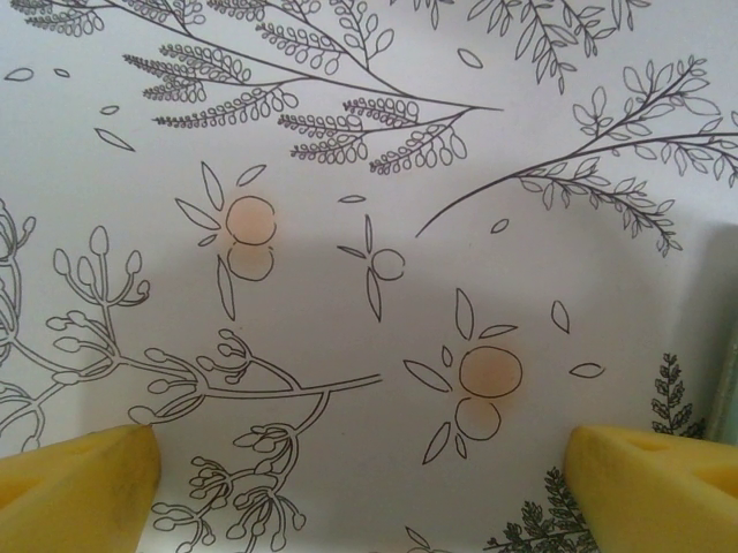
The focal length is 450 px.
<question>Range to point (445, 463)?</question>
<answer>About 9.3cm.</answer>
<question>how far is point (412, 243) from point (106, 287) in real life</question>
<answer>About 6.5cm.</answer>
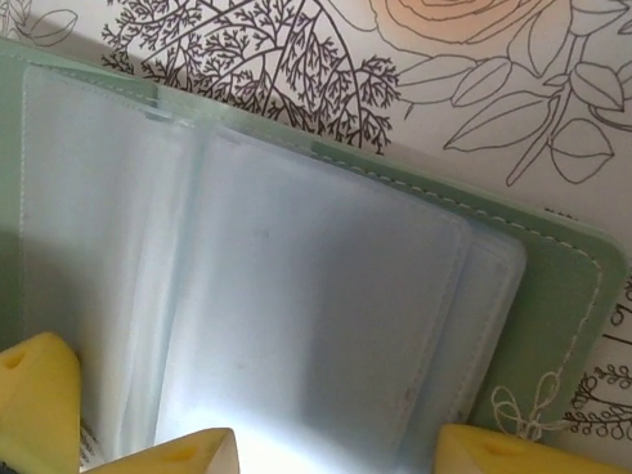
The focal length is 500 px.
<question>Range to point (129, 316)?</question>
<answer>About 13.4cm.</answer>
<question>how far is point (541, 52) from point (173, 232) in real life</question>
<answer>About 8.7cm.</answer>
